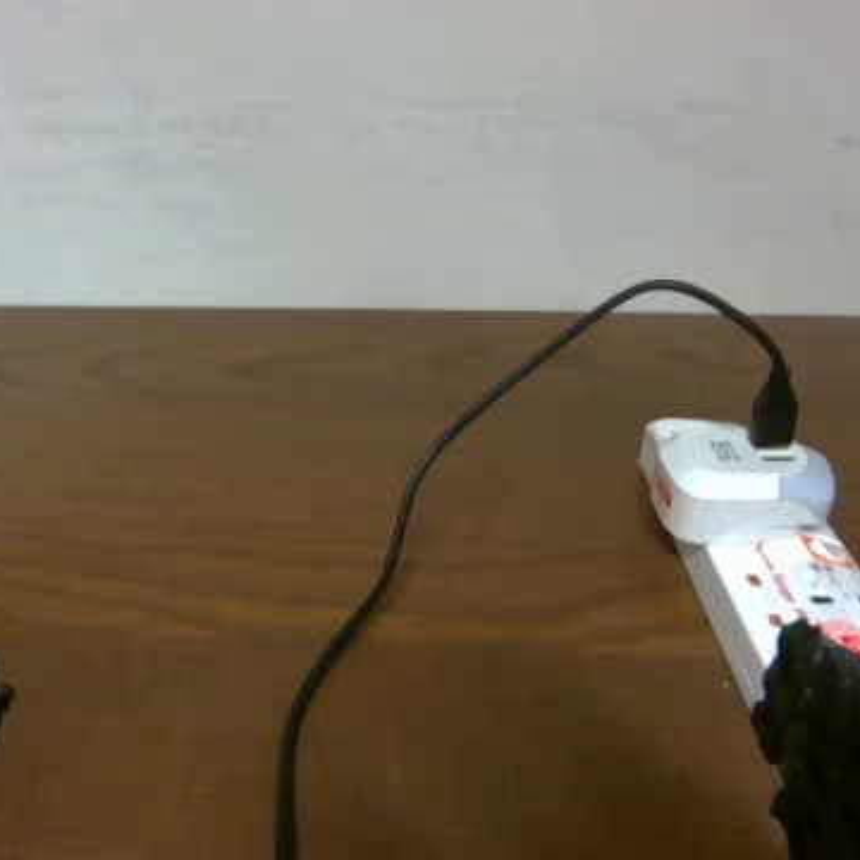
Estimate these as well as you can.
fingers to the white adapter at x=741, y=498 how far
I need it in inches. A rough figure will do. The white adapter at x=741, y=498 lies roughly 11 inches from the fingertips.
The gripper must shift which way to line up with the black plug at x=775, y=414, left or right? For alignment with the black plug at x=775, y=414, the direction of travel is right.
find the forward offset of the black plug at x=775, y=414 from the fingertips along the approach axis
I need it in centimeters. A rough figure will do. The axial distance from the jaws to the black plug at x=775, y=414 is 23 centimeters.
